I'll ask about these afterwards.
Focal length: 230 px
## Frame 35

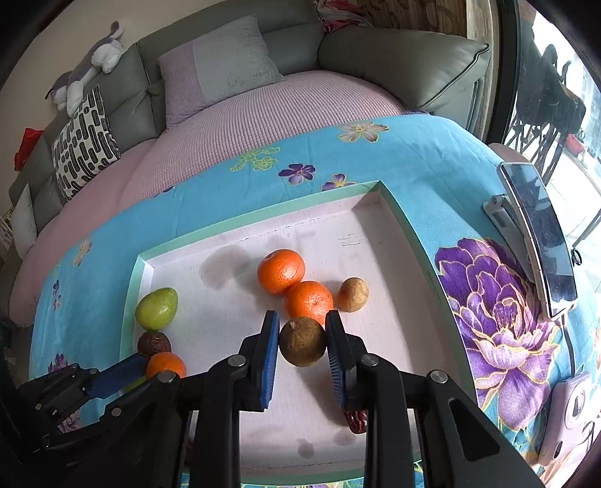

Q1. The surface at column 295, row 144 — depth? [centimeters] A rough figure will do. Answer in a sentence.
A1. The surface at column 295, row 144 is at a depth of 32 cm.

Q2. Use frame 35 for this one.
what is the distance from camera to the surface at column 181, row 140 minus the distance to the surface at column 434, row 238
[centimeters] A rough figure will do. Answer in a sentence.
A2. With the surface at column 434, row 238 set to zero depth, the surface at column 181, row 140 sits at 27 cm.

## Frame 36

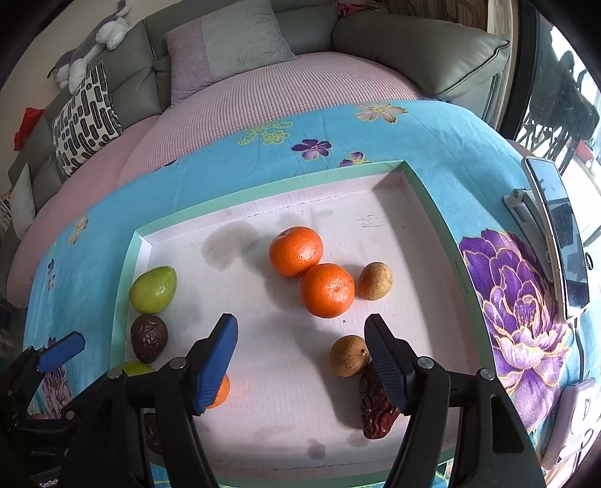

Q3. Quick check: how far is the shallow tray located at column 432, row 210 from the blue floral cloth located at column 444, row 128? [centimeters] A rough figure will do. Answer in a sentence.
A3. The vector from the shallow tray located at column 432, row 210 to the blue floral cloth located at column 444, row 128 has a length of 19 cm.

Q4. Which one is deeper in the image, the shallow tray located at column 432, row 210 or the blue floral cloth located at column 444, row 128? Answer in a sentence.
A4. Of the blue floral cloth located at column 444, row 128 and the shallow tray located at column 432, row 210, the one sitting further away is the blue floral cloth.

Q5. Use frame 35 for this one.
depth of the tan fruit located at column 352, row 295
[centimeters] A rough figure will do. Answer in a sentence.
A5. Looking through the camera, the tan fruit located at column 352, row 295 is about 16 cm away.

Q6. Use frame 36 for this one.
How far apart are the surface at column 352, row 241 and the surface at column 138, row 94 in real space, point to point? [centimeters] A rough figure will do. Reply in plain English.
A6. Straight-line distance, the surface at column 352, row 241 to the surface at column 138, row 94: 101 cm.

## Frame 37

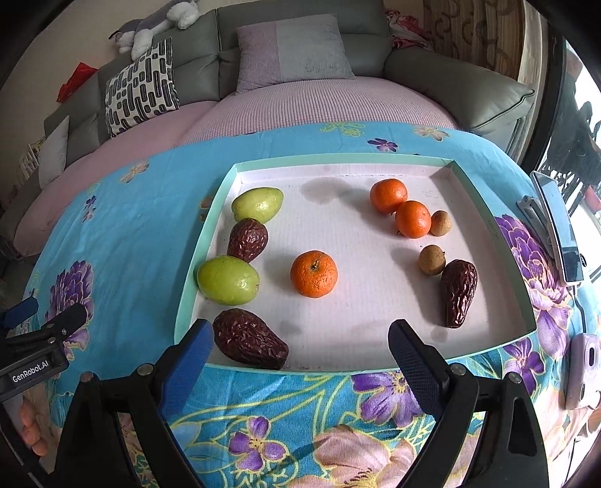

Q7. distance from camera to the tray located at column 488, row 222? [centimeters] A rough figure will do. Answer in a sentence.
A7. The distance from the camera to the tray located at column 488, row 222 is 18 cm.

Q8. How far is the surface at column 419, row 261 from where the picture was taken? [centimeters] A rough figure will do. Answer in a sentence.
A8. The surface at column 419, row 261 sits 18 cm from the camera.

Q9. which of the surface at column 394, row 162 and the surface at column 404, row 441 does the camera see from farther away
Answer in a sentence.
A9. In this photo, of the surface at column 394, row 162 and the surface at column 404, row 441, the more distant one is the surface at column 394, row 162.

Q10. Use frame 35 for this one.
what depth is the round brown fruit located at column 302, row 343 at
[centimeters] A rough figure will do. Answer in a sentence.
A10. The round brown fruit located at column 302, row 343 has a depth from the camera of 10 cm.

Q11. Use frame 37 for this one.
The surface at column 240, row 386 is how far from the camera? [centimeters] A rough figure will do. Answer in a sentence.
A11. The surface at column 240, row 386 sits 14 cm from the camera.

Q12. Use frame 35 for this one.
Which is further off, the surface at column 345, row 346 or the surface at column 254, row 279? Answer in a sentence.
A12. Comparing the surface at column 345, row 346 with the surface at column 254, row 279, the object at greater depth is the surface at column 254, row 279.

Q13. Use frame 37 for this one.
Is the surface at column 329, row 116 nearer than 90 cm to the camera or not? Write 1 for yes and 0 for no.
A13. 1

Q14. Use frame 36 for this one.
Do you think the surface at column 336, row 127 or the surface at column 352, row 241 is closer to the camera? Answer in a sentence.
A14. Looking at the surface at column 336, row 127 and the surface at column 352, row 241, what sits nearer the lens is the surface at column 352, row 241.

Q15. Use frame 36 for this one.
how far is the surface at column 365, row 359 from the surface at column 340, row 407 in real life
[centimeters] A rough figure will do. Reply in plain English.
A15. Straight-line distance, the surface at column 340, row 407 to the surface at column 365, row 359: 4 cm.

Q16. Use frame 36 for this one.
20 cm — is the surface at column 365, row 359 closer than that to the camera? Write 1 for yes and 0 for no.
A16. 1

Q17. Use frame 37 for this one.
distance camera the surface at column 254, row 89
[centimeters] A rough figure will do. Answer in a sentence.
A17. The estimated depth of the surface at column 254, row 89 from the camera is 61 cm.

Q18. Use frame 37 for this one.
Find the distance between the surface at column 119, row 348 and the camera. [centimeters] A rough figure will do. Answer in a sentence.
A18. From the lens, the surface at column 119, row 348 is about 16 cm away.

